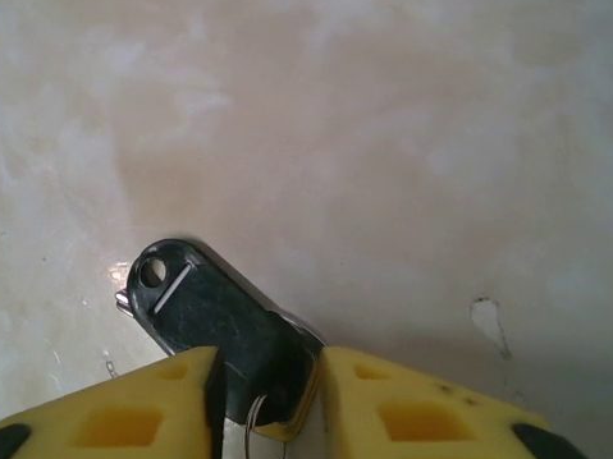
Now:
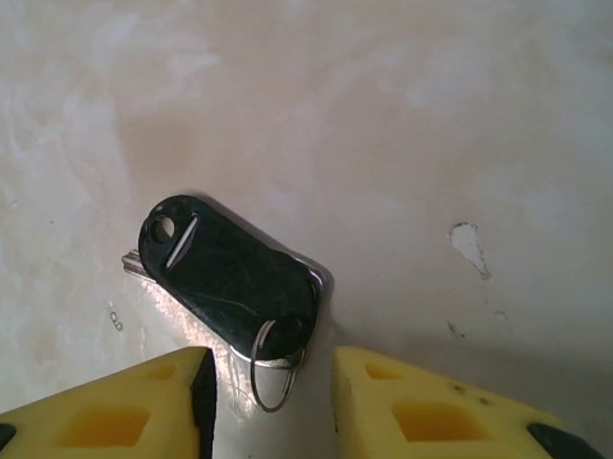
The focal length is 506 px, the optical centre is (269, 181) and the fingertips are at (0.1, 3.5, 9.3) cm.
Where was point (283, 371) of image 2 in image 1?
[278, 444]
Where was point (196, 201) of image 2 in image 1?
[191, 247]
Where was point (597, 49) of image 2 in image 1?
out of view
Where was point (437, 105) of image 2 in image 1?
[460, 173]
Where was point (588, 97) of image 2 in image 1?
out of view
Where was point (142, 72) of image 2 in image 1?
[147, 106]
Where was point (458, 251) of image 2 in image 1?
[478, 327]
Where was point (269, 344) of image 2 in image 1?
[263, 411]
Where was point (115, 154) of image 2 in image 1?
[114, 191]
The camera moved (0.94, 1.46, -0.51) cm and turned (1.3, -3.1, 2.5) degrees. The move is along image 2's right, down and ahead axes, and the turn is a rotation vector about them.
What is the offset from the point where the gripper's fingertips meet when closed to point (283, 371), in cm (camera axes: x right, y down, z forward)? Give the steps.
In image 1: (278, 444)
Lens distortion: small
Corrected for the turn = (278, 444) rotated by (-1.3, 3.1, -2.5) degrees = (318, 458)
Shift in y = 458 - 371 = 87 px
Pixels from centre = 458 - 181 = 277 px
Depth = (focal length * move down - pixels from centre * move ahead) / shift = (506 * 1.46 - 277 * (-0.51)) / 87 = (738.76 - (-141.27)) / 87 = 880.03 / 87 = 10.1 cm
Right of the camera = (x - centre x) * depth / focal length = (283 - 269) * 10.1 / 506 = 0.3 cm
Down from the camera = (y - centre y) * depth / focal length = (371 - 181) * 10.1 / 506 = 3.8 cm
From the fingertips = (right, down, depth) - fingertips = (0.3, 3.8, 10.1) - (0.1, 3.5, 9.3) = (0.2, 0.3, 0.8) cm
Between the fingers? maybe
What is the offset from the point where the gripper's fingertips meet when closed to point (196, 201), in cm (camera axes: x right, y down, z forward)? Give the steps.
In image 1: (191, 247)
Lens distortion: small
Corrected for the turn = (191, 247) rotated by (-1.3, 3.1, -2.5) degrees = (222, 261)
Shift in y = 261 - 201 = 60 px
Pixels from centre = 261 - 181 = 80 px
Depth = (focal length * move down - pixels from centre * move ahead) / shift = (506 * 1.46 - 80 * (-0.51)) / 60 = (738.76 - (-40.8)) / 60 = 779.56 / 60 = 13.0 cm
Right of the camera = (x - centre x) * depth / focal length = (196 - 269) * 13.0 / 506 = -1.9 cm
Down from the camera = (y - centre y) * depth / focal length = (201 - 181) * 13.0 / 506 = 0.5 cm
From the fingertips = (right, down, depth) - fingertips = (-1.9, 0.5, 13.0) - (0.1, 3.5, 9.3) = (-2.0, -3.0, 3.7) cm
Between the fingers? no
